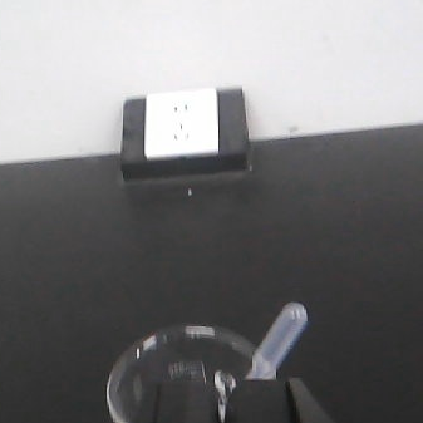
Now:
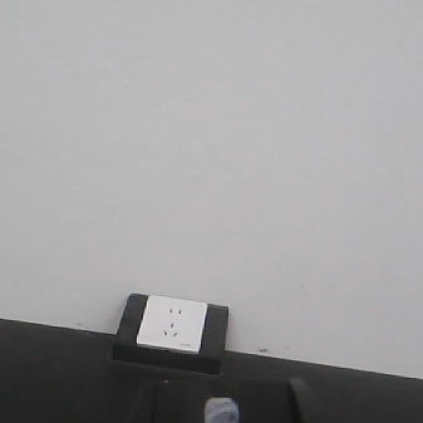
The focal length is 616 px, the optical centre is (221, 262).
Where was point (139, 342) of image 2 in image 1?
[149, 155]
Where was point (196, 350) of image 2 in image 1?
[215, 149]
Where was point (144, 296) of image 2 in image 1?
[142, 99]
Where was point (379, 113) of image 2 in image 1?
out of view
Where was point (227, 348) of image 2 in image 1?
[251, 137]
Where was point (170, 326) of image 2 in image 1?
[179, 128]
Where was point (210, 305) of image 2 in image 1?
[219, 90]
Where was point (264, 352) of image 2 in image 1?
[294, 130]
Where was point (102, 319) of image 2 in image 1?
[102, 137]
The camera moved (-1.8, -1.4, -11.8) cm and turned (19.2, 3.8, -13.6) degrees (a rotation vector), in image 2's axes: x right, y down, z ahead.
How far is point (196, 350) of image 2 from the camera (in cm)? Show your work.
Same point in image 1: (215, 149)
Lens distortion: small
Corrected for the turn = (215, 149) rotated by (-19.2, -3.8, 13.6) degrees = (176, 352)
Parallax in x = 176 - 196 = -20 px
Pixels from centre = 176 - 221 = -45 px
Depth = (focal length × move right - pixels from centre × move ahead) / parallax = (616 × (-1.8) - (-45) × (-11.8)) / (-20) = (-1108.8 - 531) / (-20) = -1639.8 / (-20) = 82.0 cm
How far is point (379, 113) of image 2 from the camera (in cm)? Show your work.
Same point in image 1: out of view, so can't triangulate
Estimated depth ≈ 80.6 cm
